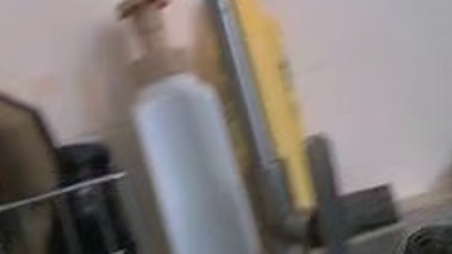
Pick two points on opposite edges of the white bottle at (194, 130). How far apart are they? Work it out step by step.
Actual span: about 5.8 cm
Edge pixels: (139, 146), (225, 122)
Span in pixels = sqrt((225 - 139)^2 + (146 - 122)^2) = 89 px
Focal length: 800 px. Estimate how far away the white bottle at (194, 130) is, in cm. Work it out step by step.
Distance = focal length * actual span / span in pixels = 800 * 5.8 / 89 = 52.1 cm
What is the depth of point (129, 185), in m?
0.537
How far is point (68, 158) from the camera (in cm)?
53.1
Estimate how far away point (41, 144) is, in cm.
48.2
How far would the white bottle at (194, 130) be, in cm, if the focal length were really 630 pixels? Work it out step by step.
Distance = focal length * actual span / span in pixels = 630 * 5.8 / 89 = 41.1 cm
